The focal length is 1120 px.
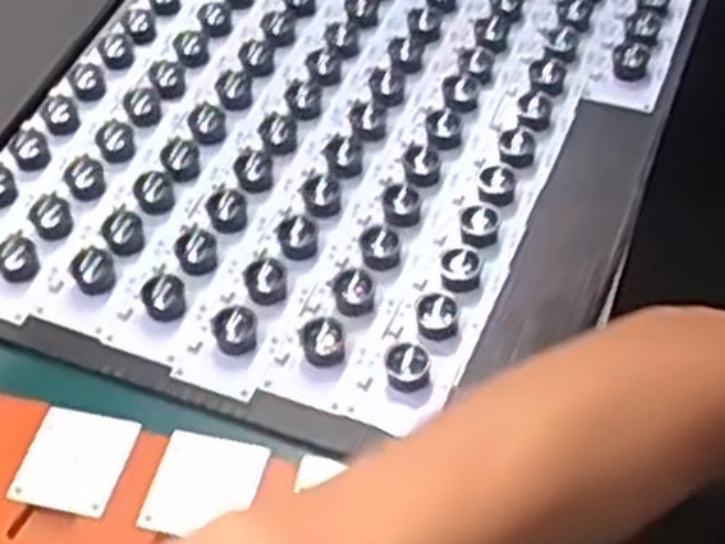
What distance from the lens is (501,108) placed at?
26.22 inches

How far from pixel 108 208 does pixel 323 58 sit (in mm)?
165

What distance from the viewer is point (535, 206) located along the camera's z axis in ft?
2.013

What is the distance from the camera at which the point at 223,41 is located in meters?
0.716

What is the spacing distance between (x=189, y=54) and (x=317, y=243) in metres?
0.182

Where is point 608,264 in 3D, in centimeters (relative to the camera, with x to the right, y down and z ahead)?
(13.4, -0.4, 61.3)

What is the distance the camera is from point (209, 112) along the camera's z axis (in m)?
0.664

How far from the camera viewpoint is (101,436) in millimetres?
493

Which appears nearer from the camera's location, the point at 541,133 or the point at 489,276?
the point at 489,276

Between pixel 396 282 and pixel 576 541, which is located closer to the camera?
pixel 576 541

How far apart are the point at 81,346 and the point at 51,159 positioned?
0.466 ft

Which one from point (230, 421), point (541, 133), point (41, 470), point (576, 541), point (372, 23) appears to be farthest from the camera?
point (372, 23)

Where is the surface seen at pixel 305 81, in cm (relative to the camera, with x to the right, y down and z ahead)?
(-3.5, -11.5, 67.9)

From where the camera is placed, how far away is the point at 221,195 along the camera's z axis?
2.020 ft

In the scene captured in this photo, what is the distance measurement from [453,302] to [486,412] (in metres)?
0.205

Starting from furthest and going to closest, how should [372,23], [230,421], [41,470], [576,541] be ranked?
1. [372,23]
2. [230,421]
3. [41,470]
4. [576,541]

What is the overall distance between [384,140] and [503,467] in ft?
1.117

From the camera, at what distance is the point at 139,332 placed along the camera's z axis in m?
0.570

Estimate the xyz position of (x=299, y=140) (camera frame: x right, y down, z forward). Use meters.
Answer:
(-0.037, -0.077, 0.654)

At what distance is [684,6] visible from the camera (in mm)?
742

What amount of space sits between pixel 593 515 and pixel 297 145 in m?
0.342

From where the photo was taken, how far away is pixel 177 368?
1.823ft

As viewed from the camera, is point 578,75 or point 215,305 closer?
point 215,305
